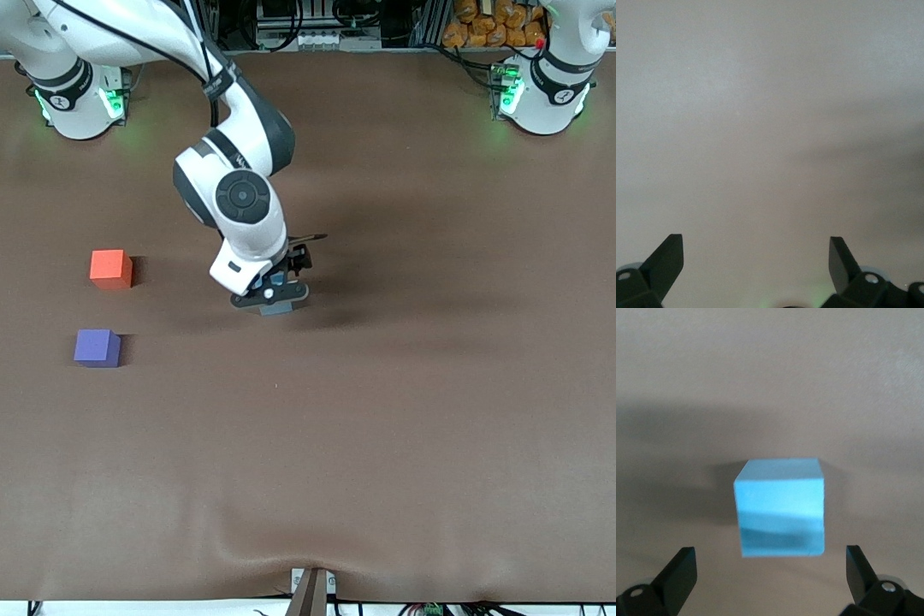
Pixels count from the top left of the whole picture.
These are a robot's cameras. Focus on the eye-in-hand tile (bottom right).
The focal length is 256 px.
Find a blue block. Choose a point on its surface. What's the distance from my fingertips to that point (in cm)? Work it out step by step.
Where the fingertips would meet: pixel (771, 551), depth: about 16.4 cm
Blue block: pixel (781, 507), depth: about 17.3 cm
Forward = object depth - fingertip depth = 17.3 - 16.4 = 0.9 cm
Right of the fingertips: about 0.6 cm
Down from the fingertips: about -2.7 cm
Straight-line distance = sqrt(forward^2 + right^2 + down^2) = sqrt(0.9^2 + 0.6^2 + (-2.7)^2) = 2.9 cm
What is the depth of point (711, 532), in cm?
24.6
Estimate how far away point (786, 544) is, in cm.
18.0
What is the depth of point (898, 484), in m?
0.230
